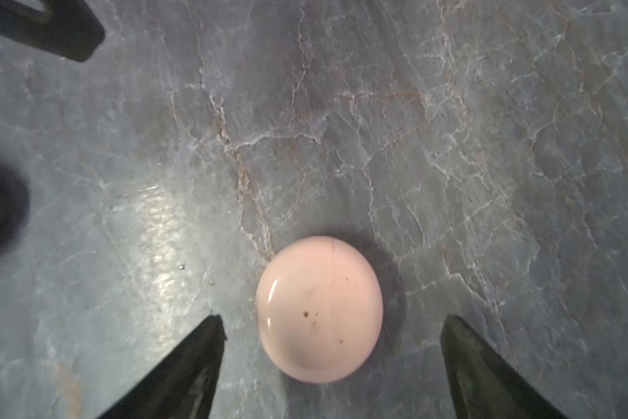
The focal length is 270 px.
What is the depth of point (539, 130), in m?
0.127
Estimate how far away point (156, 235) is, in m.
0.123
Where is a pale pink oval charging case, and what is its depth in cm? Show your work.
Position in the image: (320, 302)
Edge pixels: (257, 315), (382, 304)
Span in pixels = √((382 - 257)² + (315 - 304)²) = 125 px
True span ≈ 4.7 cm
Distance from the camera = focal length × true span / span in pixels = 270 × 4.7 / 125 = 10.2 cm
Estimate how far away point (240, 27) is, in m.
0.135
